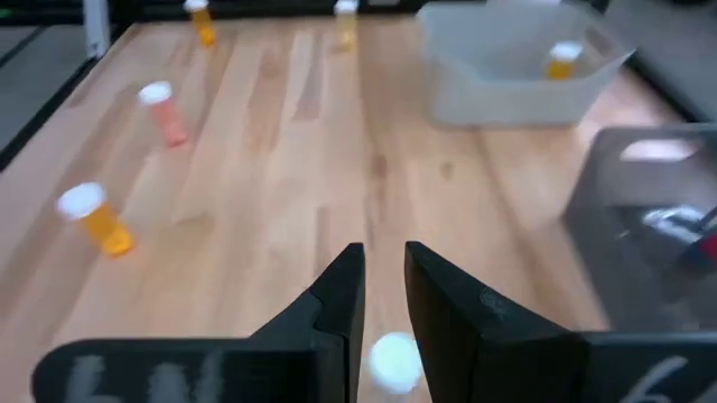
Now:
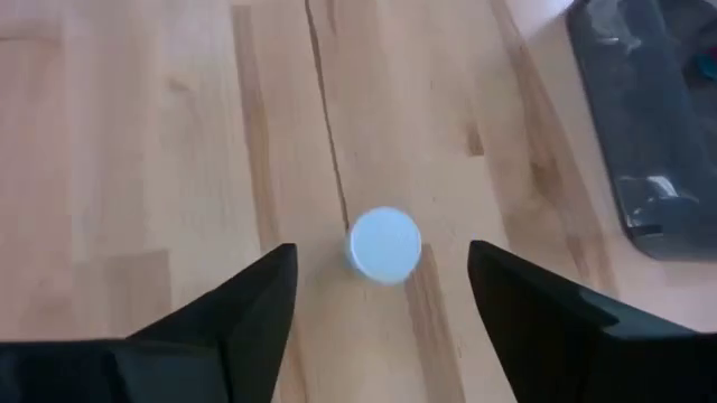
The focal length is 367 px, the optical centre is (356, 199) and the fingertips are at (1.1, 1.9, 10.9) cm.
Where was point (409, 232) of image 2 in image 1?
[413, 352]
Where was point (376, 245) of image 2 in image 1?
[393, 359]
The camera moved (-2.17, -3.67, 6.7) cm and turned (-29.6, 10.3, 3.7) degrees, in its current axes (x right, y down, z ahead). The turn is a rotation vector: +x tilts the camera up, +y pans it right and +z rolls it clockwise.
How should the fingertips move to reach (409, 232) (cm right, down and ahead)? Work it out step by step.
Match in image 1: (413, 352)
Lens distortion: small
With the camera's turn undone = (413, 352) rotated by (29.6, -10.3, -3.7) degrees = (347, 152)
Disparity in y = 152 - 232 = -80 px
Pixels from centre = 152 - 199 = -47 px
Depth = (focal length * move down - pixels from centre * move ahead) / disparity = (367 * (-3.67) - (-47) * 6.7) / (-80) = (-1346.89 - (-314.9)) / (-80) = -1031.99 / (-80) = 12.9 cm
Right of the camera = (x - centre x) * depth / focal length = (409 - 356) * 12.9 / 367 = 1.9 cm
Down from the camera = (y - centre y) * depth / focal length = (232 - 199) * 12.9 / 367 = 1.2 cm
From the fingertips = (right, down, depth) - fingertips = (1.9, 1.2, 12.9) - (1.1, 1.9, 10.9) = (0.8, -0.7, 2.0) cm
Between the fingers? no
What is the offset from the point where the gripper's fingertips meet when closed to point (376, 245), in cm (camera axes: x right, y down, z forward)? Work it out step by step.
Match in image 1: (393, 359)
Lens distortion: small
With the camera's turn undone = (393, 359) rotated by (29.6, -10.3, -3.7) degrees = (329, 159)
Disparity in y = 159 - 245 = -86 px
Pixels from centre = 159 - 199 = -40 px
Depth = (focal length * move down - pixels from centre * move ahead) / disparity = (367 * (-3.67) - (-40) * 6.7) / (-86) = (-1346.89 - (-268)) / (-86) = -1078.89 / (-86) = 12.5 cm
Right of the camera = (x - centre x) * depth / focal length = (376 - 356) * 12.5 / 367 = 0.7 cm
Down from the camera = (y - centre y) * depth / focal length = (245 - 199) * 12.5 / 367 = 1.6 cm
From the fingertips = (right, down, depth) - fingertips = (0.7, 1.6, 12.5) - (1.1, 1.9, 10.9) = (-0.4, -0.3, 1.6) cm
Between the fingers? no
